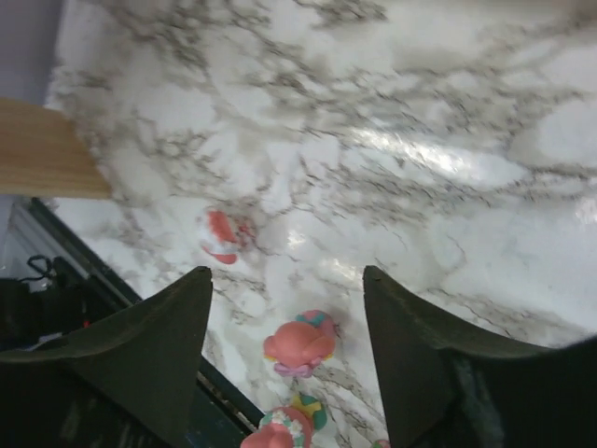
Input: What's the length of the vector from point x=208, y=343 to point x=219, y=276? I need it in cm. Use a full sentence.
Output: The real-world distance between point x=208, y=343 and point x=219, y=276 is approximately 7.9 centimetres.
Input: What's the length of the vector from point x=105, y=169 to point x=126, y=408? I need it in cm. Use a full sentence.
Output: The real-world distance between point x=105, y=169 and point x=126, y=408 is approximately 51.3 centimetres.
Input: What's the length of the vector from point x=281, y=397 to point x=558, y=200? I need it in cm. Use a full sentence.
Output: The real-world distance between point x=281, y=397 and point x=558, y=200 is approximately 28.8 centimetres.
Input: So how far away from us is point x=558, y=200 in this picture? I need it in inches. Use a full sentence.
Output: Point x=558, y=200 appears at a camera distance of 9.3 inches.
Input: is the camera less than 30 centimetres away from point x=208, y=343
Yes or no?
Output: no
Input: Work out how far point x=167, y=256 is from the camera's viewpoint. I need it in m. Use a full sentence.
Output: Point x=167, y=256 is at a depth of 0.444 metres.
